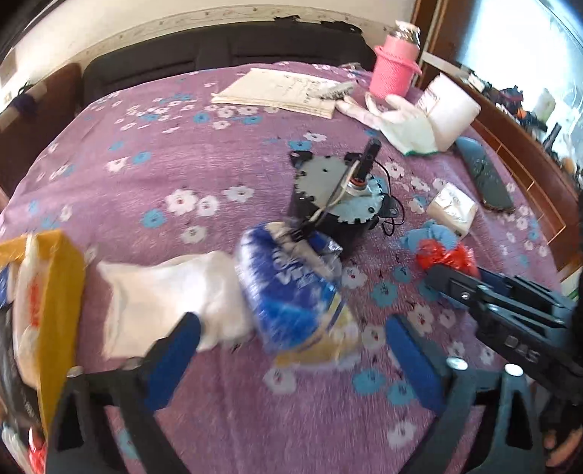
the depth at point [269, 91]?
approximately 33 cm

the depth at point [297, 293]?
approximately 11 cm

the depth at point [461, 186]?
approximately 24 cm

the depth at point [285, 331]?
approximately 11 cm

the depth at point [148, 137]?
approximately 25 cm

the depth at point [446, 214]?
approximately 19 cm

